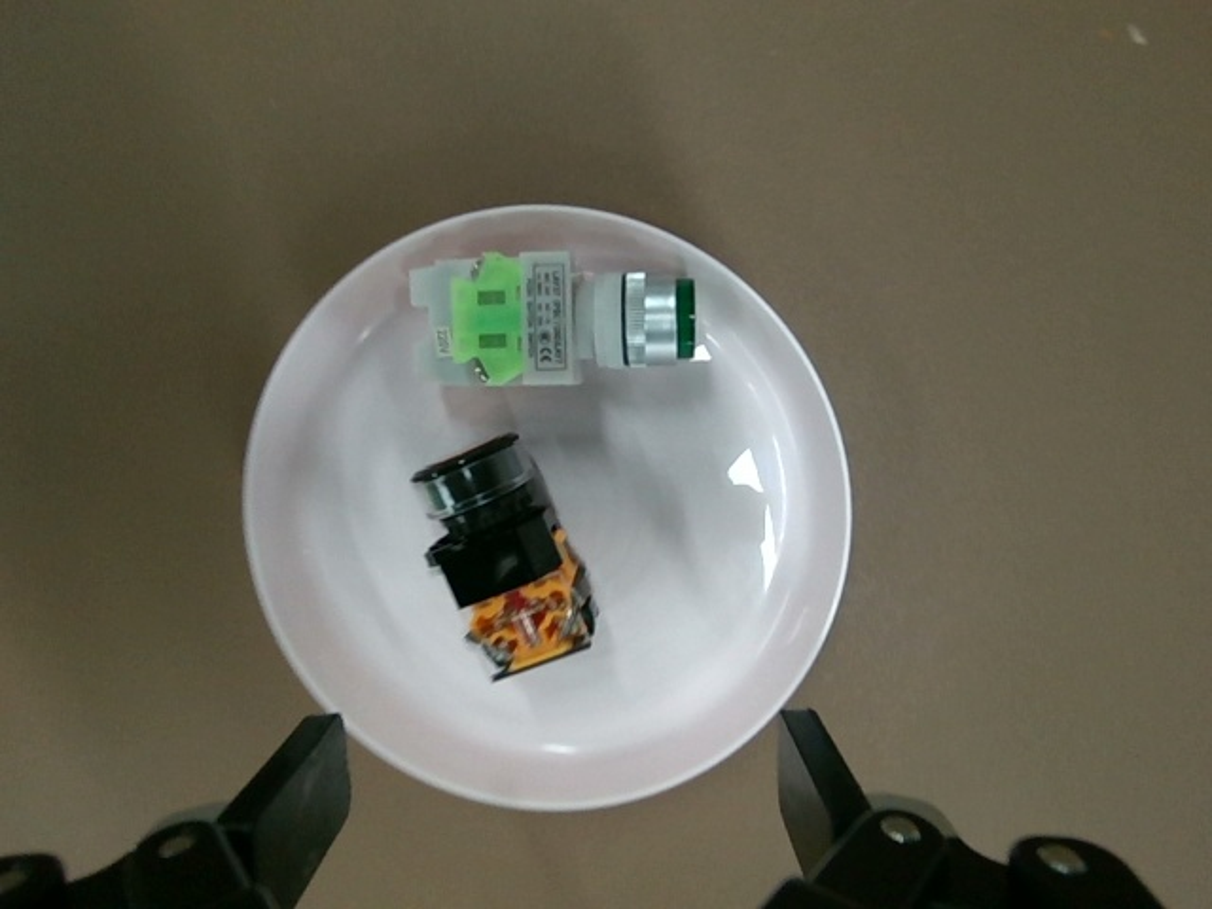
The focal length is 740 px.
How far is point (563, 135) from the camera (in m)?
0.225
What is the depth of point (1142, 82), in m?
0.211
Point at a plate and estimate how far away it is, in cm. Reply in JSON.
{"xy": [695, 474], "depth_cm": 22.9}
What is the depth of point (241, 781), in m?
0.258
